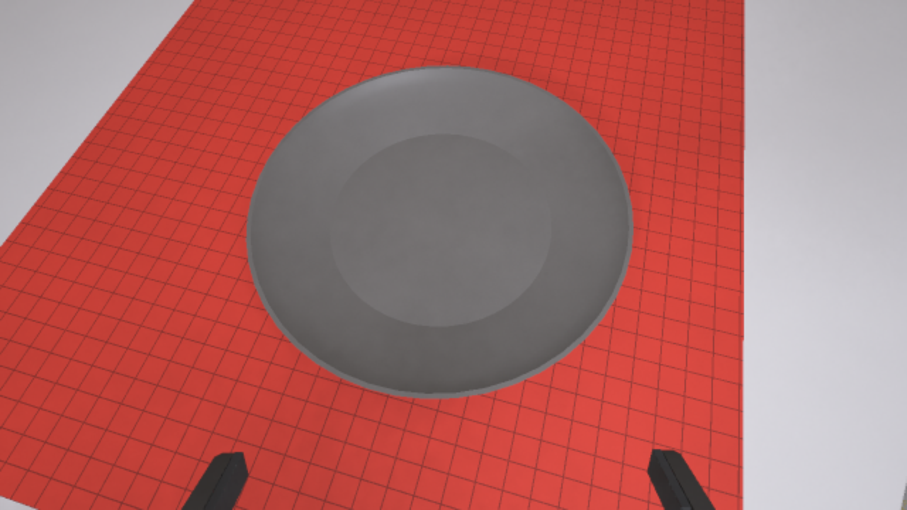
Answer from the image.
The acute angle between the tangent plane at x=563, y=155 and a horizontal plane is 25 degrees.
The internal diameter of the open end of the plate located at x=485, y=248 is 220 millimeters.
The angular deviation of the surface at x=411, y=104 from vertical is 65 degrees.
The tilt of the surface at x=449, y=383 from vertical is 56 degrees.
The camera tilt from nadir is 26 degrees.
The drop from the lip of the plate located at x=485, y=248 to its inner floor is 21 millimeters.
